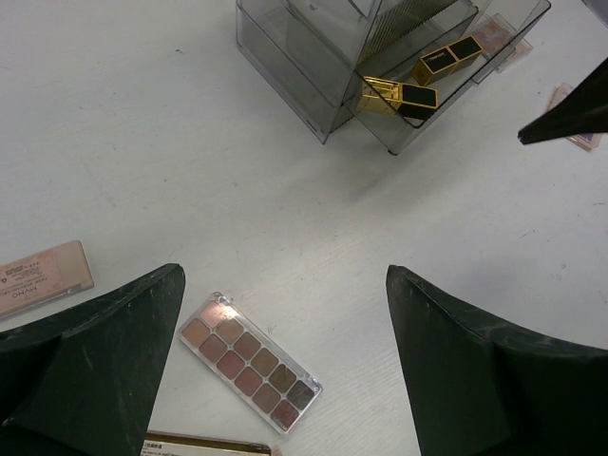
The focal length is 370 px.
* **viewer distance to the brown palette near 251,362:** 33 cm
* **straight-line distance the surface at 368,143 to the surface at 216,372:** 29 cm
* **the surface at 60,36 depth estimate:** 41 cm
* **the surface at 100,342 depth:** 9 cm
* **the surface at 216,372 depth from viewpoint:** 32 cm
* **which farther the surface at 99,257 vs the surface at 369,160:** the surface at 369,160
